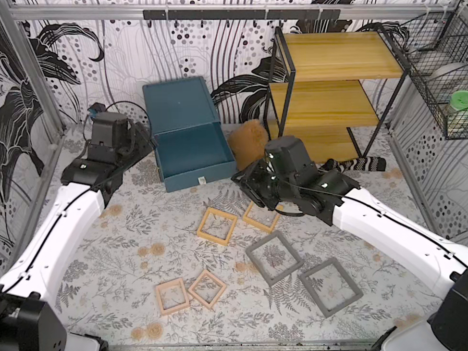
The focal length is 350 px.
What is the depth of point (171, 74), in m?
1.12
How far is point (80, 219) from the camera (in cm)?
50.6
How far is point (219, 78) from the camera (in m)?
1.14
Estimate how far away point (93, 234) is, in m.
0.98
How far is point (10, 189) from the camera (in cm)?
98.8
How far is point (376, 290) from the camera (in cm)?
87.0
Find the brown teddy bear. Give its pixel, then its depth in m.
(252, 131), 1.037 m
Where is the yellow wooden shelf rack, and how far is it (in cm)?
(372, 57), 99.2 cm
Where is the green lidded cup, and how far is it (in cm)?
(465, 108), 73.2 cm
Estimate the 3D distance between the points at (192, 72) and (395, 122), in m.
0.73
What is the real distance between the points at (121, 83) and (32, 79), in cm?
26.7
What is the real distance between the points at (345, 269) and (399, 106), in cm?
62.0
